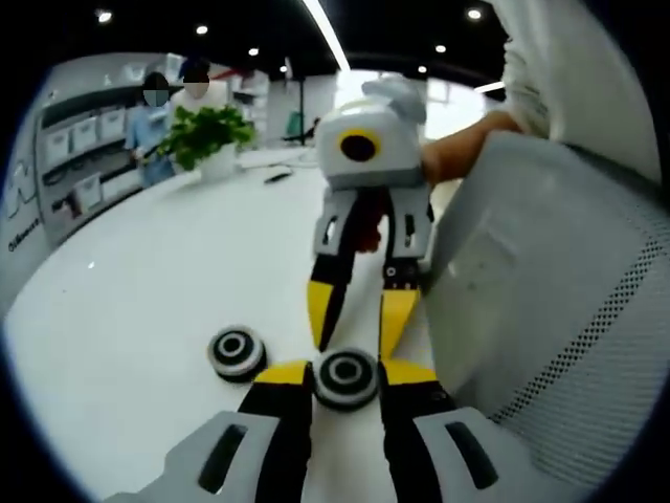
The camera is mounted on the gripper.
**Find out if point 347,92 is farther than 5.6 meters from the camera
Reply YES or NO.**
NO

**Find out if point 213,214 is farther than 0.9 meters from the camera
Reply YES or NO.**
NO

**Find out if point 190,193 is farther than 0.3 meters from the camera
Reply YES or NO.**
YES

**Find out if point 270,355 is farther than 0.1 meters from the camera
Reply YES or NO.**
YES

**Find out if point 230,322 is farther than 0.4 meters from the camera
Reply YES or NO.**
NO

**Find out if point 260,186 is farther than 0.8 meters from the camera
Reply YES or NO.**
NO

